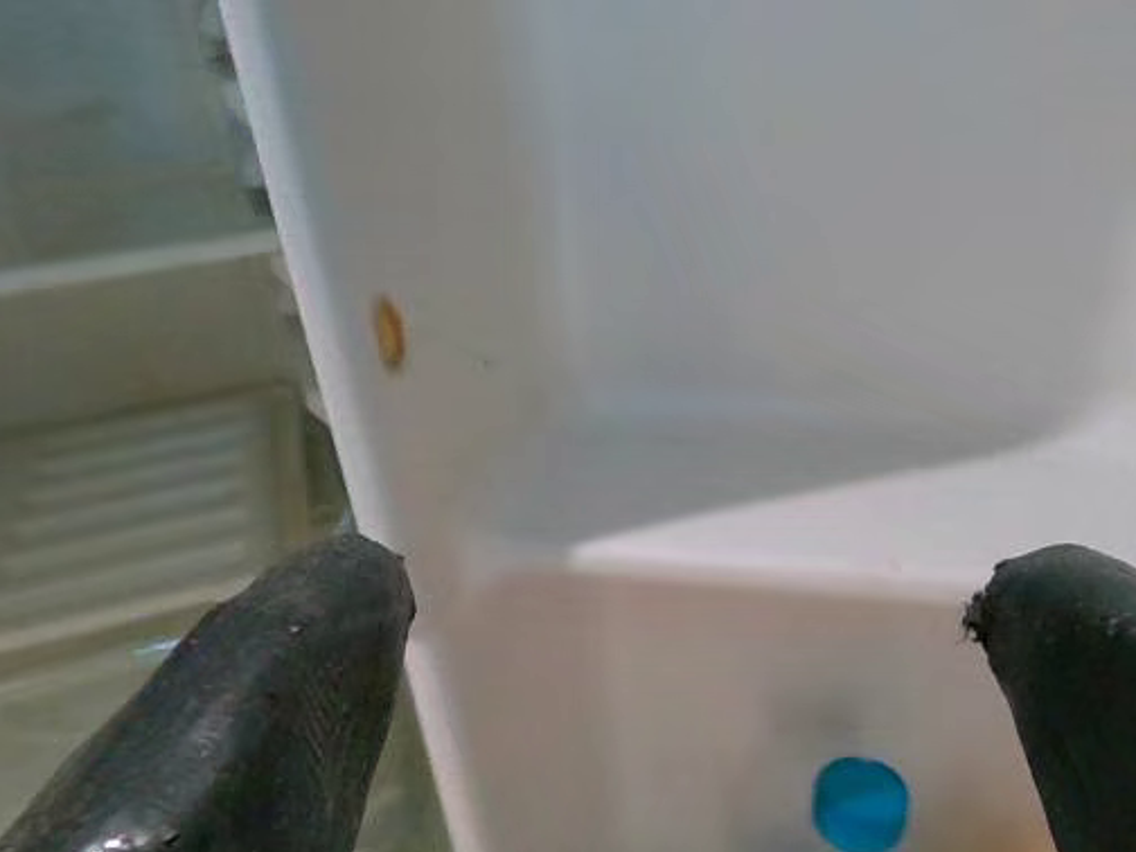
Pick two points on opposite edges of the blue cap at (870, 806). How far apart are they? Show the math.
Actual span ≈ 2.5 cm
Opposite edges: (814, 806), (907, 806)
Span in pixels = 907 − 814 = 93 px
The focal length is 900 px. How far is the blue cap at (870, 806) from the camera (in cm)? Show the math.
Distance from the camera = focal length × actual span / span in pixels = 900 × 2.5 / 93 = 24.2 cm
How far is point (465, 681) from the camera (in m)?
0.20
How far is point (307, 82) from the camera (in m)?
0.14
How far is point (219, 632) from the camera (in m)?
0.07
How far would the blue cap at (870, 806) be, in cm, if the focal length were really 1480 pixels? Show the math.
Distance from the camera = focal length × actual span / span in pixels = 1480 × 2.5 / 93 = 39.8 cm
